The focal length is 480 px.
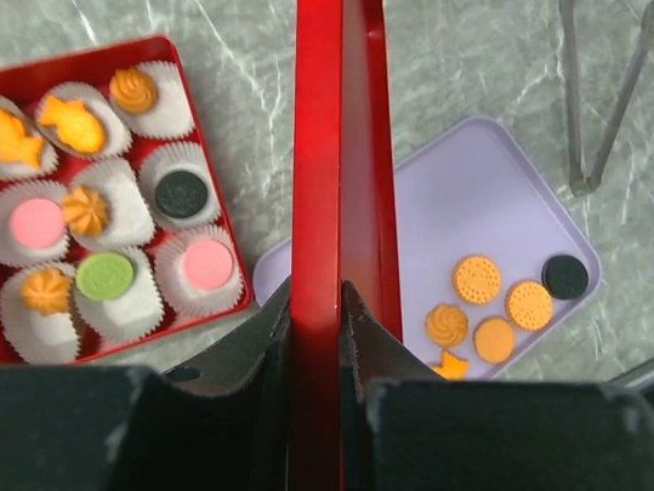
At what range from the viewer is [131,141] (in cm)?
44.4

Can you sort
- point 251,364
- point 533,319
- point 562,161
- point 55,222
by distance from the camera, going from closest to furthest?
1. point 251,364
2. point 55,222
3. point 533,319
4. point 562,161

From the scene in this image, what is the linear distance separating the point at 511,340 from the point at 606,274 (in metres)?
0.135

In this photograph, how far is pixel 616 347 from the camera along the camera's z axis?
48.0cm

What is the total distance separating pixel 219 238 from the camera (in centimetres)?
43.4

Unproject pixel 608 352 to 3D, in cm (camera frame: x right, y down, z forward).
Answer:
(28.9, 11.0, 47.8)

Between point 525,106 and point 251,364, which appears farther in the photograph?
point 525,106

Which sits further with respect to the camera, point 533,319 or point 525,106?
point 525,106

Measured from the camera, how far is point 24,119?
427 mm

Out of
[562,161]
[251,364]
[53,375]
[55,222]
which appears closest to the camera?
[53,375]

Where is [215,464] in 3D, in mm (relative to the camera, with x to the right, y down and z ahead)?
(-12, 24, 53)

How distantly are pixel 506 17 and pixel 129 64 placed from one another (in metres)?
0.404

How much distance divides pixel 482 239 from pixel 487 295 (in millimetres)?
58

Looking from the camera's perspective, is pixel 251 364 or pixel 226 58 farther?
pixel 226 58

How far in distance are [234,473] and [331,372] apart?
0.048 metres

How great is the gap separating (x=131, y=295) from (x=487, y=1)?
1.595 ft

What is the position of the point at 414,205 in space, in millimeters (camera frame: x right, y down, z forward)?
(88, -40, 473)

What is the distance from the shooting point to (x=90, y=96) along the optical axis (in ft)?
1.414

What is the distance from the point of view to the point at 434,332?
0.448 m

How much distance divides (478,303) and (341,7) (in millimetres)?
385

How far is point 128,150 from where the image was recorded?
442 millimetres

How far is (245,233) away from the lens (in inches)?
17.79

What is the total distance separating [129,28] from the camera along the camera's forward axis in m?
0.467
